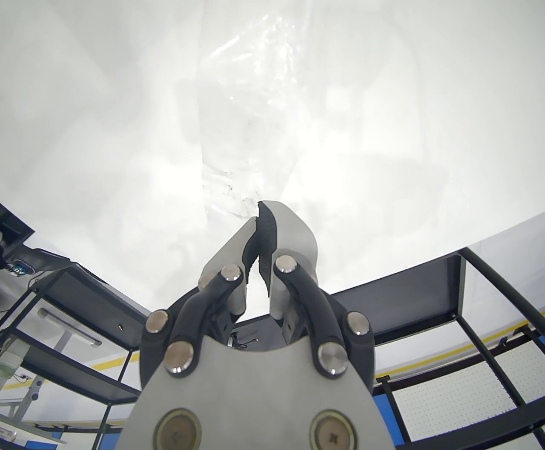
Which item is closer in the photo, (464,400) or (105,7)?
(105,7)

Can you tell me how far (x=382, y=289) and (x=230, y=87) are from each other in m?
0.610

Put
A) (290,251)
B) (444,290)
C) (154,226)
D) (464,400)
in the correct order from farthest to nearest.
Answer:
(464,400) > (444,290) > (154,226) > (290,251)

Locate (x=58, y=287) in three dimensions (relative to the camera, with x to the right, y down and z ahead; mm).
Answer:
(-1115, 376, 1009)

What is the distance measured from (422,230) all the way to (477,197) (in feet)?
0.196

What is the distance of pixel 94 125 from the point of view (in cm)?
14.8

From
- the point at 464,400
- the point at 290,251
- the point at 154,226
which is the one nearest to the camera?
the point at 290,251

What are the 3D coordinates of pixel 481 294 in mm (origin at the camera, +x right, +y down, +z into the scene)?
(1563, 563, 1334)

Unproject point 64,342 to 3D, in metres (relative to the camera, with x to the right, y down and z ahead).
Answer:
(-1.383, 0.858, 1.257)

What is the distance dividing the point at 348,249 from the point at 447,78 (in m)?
0.166

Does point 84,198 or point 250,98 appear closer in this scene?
point 250,98

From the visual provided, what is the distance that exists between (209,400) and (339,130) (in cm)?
16.8

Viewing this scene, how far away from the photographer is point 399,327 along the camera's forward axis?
67.3 cm

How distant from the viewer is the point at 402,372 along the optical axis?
1845 mm

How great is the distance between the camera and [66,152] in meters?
0.159

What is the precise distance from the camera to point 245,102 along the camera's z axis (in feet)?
0.465

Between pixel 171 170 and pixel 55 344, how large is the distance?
1.973 meters

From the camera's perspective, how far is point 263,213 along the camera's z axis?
117 millimetres

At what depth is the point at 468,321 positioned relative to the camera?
151.3 centimetres

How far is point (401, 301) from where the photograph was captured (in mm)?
587

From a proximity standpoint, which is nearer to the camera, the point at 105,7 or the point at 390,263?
the point at 105,7

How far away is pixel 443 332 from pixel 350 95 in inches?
86.45

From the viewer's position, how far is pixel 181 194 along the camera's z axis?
7.19 inches
